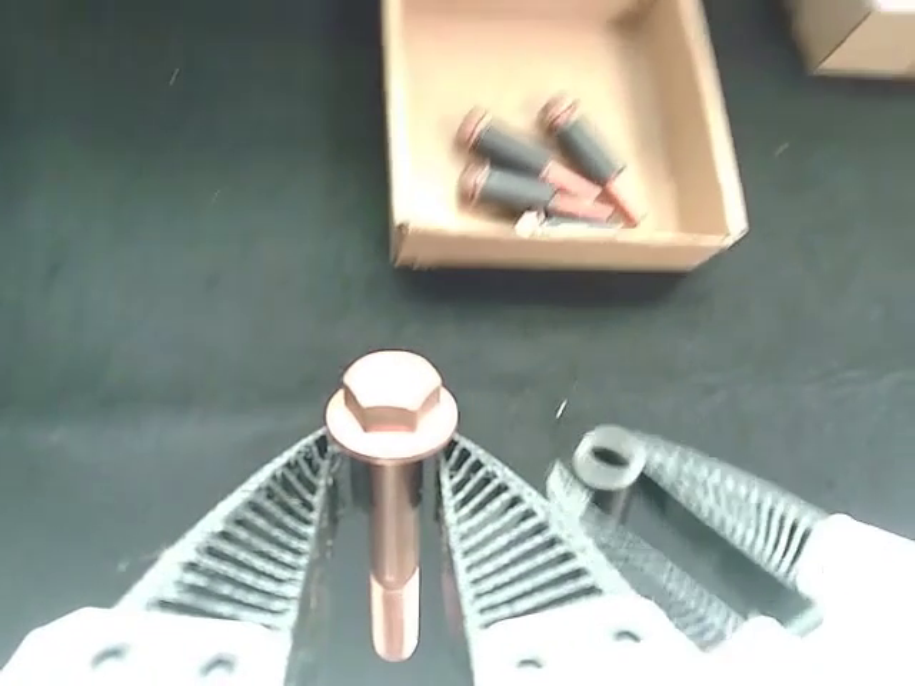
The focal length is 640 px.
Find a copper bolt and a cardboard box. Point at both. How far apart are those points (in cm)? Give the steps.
Copper bolt: at (392, 415), depth: about 9.8 cm
Cardboard box: at (636, 57), depth: about 33.8 cm
Offset across the image: about 19.0 cm
Depth offset = 33.8 - 9.8 = 24.0 cm
Distance = sqrt(offset across the image^2 + depth offset^2) = sqrt(19.0^2 + 24.0^2) = 30.6 cm
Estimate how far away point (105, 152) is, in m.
0.283
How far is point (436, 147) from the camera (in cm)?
30.7
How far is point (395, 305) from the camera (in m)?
0.287
